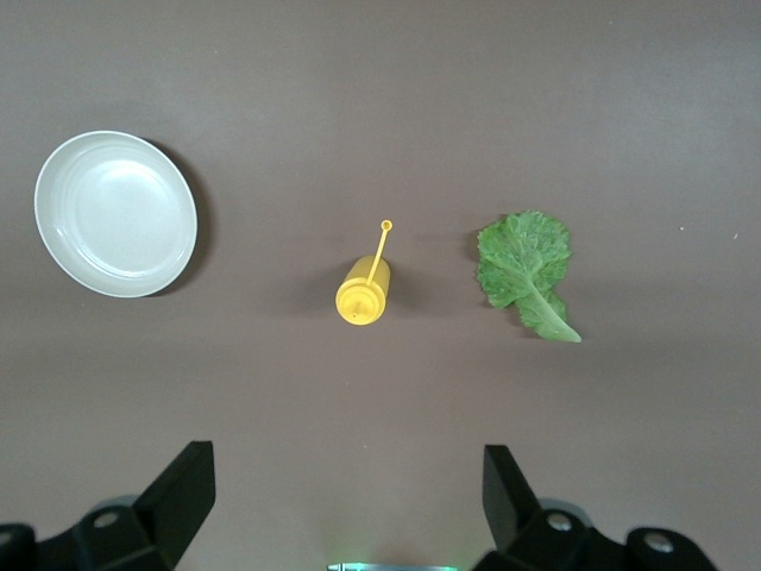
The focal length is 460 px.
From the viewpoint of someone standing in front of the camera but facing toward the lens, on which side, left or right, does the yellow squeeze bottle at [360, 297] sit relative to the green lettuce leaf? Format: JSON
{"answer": "right"}
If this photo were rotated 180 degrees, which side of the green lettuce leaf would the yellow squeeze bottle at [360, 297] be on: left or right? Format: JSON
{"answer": "right"}
